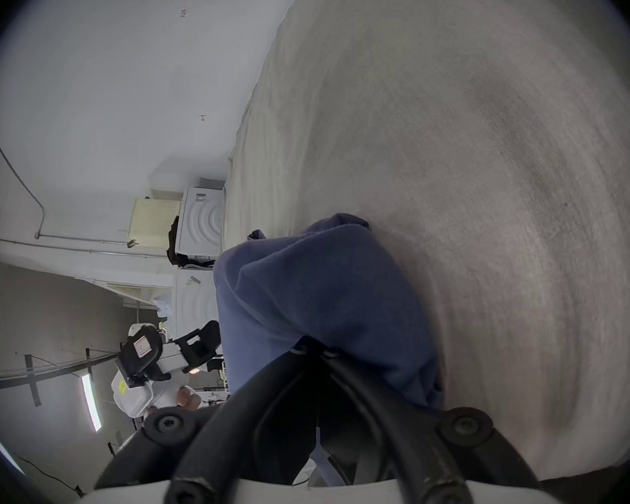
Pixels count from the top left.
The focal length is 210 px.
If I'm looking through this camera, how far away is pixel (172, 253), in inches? approximately 50.8 in
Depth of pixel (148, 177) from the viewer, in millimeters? approximately 1384 mm
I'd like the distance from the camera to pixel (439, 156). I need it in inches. approximately 2.5 in
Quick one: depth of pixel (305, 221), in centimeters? approximately 16.7 cm
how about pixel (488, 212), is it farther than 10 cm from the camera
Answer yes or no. no
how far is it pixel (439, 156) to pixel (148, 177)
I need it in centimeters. approximately 205.0 cm
